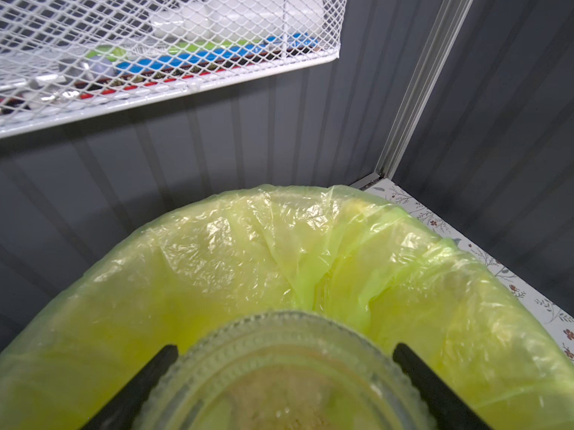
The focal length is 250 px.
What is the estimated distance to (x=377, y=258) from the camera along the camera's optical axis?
179 millimetres

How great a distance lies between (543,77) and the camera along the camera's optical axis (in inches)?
15.69

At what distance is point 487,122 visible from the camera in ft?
1.572

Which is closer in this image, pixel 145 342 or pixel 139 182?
pixel 145 342

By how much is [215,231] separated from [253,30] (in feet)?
0.451

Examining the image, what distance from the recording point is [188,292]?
169mm

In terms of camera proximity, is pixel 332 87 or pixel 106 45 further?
pixel 332 87

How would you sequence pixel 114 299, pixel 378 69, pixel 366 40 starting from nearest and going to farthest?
pixel 114 299, pixel 366 40, pixel 378 69

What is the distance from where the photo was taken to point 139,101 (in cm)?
13.2

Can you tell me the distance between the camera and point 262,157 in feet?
1.330

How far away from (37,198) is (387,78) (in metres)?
0.547

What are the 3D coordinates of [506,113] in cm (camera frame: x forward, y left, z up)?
(45.1, -39.0, 16.9)

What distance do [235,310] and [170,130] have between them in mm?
211

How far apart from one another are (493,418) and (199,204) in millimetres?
202

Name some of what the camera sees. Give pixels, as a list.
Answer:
- squat jar (286, 329)

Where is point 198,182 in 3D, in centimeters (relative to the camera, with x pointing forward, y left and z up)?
(35.9, 12.7, 4.4)

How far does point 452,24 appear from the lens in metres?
0.449

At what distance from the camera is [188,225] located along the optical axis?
167mm
